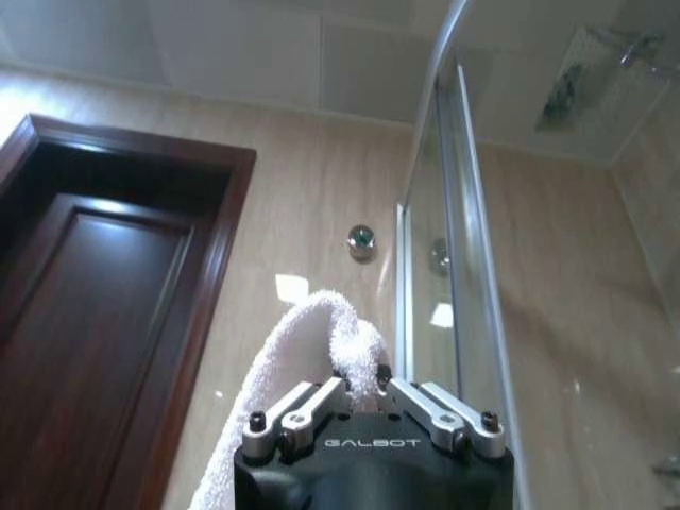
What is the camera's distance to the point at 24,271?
3.509ft

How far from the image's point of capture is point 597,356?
0.968 m

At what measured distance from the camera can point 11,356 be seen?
955 millimetres

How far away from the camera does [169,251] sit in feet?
3.790

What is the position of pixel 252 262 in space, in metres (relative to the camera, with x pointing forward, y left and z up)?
(1.037, 0.278, 0.000)

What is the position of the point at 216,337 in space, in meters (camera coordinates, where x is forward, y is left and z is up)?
(0.921, 0.344, -0.150)

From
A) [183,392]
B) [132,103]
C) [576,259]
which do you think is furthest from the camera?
[132,103]

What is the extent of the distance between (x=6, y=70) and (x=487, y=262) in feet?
5.916

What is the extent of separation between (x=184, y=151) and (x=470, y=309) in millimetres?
1064

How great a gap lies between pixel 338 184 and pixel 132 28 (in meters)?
0.840

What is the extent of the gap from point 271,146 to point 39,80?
3.040ft

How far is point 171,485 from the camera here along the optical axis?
749 millimetres

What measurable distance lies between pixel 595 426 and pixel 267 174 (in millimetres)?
1116

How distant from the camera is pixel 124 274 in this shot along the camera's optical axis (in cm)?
110.1

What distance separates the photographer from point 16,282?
1.052 metres

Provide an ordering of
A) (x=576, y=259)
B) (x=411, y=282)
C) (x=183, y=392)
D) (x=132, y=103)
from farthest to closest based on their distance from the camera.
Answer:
(x=132, y=103)
(x=576, y=259)
(x=411, y=282)
(x=183, y=392)

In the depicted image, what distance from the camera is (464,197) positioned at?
60.6cm

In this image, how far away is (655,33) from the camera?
40.04 inches

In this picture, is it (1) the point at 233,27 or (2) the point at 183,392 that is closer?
(2) the point at 183,392

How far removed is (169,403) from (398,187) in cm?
87.2

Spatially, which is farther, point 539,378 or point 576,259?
point 576,259

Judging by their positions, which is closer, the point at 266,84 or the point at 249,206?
the point at 249,206

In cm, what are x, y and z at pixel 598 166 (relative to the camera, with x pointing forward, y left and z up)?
(132.2, -98.5, 28.2)
